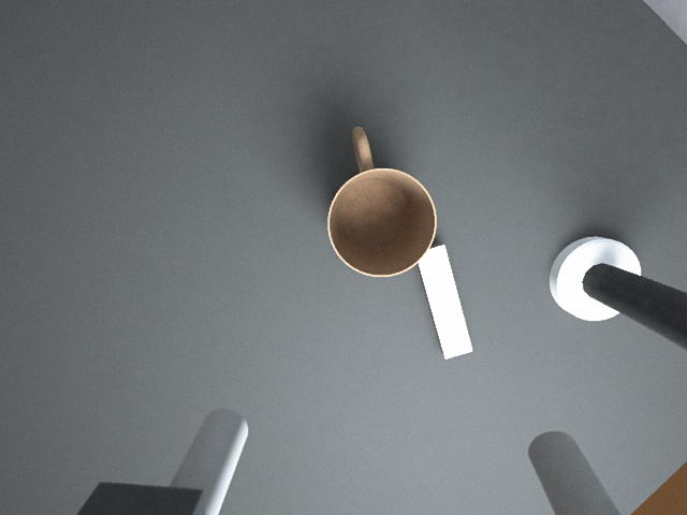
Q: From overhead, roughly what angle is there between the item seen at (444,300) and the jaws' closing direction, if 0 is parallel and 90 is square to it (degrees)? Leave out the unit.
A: 70
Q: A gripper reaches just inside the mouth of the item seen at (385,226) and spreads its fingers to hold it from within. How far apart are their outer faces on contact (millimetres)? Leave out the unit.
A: 88
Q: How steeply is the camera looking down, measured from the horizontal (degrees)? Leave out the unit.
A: 79
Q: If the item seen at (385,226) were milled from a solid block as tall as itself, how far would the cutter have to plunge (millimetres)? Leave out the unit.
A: 92
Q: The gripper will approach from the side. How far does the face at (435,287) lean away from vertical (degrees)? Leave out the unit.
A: 90
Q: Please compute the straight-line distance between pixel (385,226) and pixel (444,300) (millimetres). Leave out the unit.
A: 102
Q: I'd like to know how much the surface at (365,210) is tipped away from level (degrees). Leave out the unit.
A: 0
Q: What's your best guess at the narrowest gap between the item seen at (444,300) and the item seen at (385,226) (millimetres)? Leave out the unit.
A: 20
